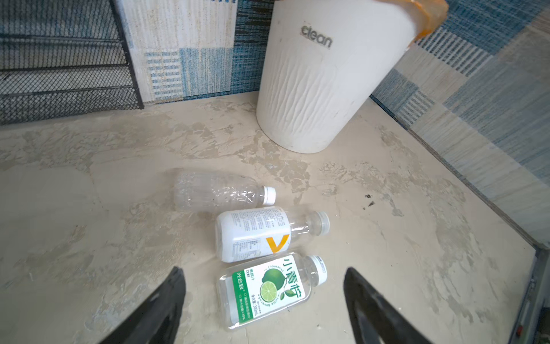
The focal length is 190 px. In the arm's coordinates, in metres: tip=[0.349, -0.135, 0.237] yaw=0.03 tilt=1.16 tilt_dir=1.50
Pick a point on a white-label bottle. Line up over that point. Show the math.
White-label bottle: pixel (255, 233)
Spot straight below the gripper: (231, 309)
Offset right in the picture ≈ 0.020 m
Offset up in the picture ≈ 0.078 m
Picture right, in the arm's axes = (cos(yaw), sin(yaw)) = (cos(0.03), sin(0.03)) = (1.000, 0.030)
Picture up, in the arm's axes = (-sin(yaw), cos(yaw)) = (-0.030, 1.000)
Move = offset right × picture right + offset up × picture up = 0.020 × (1.000, 0.030) + 0.078 × (-0.030, 1.000) = (0.018, 0.079) m
Goal = tip + move = (0.349, -0.135) + (0.018, 0.079) = (0.367, -0.056) m
Distance to move = √(0.018² + 0.079²) = 0.081 m
Lined up already (within 0.02 m)? 0.081 ≥ 0.02, so no
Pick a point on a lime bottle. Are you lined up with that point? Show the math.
Lime bottle: pixel (264, 285)
Spot straight below the gripper: (231, 309)
Offset right in the picture ≈ 0.041 m
Offset up in the picture ≈ 0.025 m
Picture right, in the arm's axes = (cos(yaw), sin(yaw)) = (cos(0.03), sin(0.03)) = (1.000, 0.030)
Picture up, in the arm's axes = (-sin(yaw), cos(yaw)) = (-0.030, 1.000)
Move = offset right × picture right + offset up × picture up = 0.041 × (1.000, 0.030) + 0.025 × (-0.030, 1.000) = (0.040, 0.026) m
Goal = tip + move = (0.349, -0.135) + (0.040, 0.026) = (0.389, -0.109) m
Distance to move = √(0.040² + 0.026²) = 0.048 m
Lined up (within 0.02 m)? 0.048 ≥ 0.02, so no
